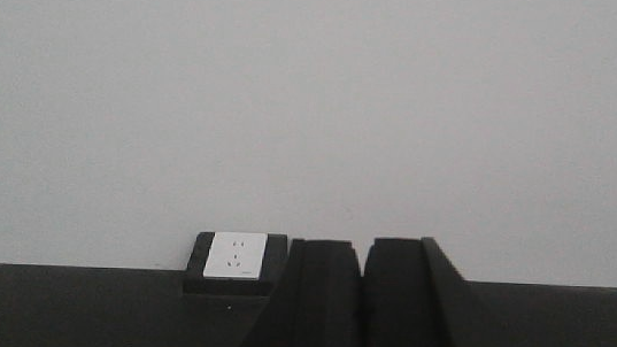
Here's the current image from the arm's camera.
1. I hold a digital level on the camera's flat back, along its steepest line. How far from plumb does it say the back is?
about 14 degrees
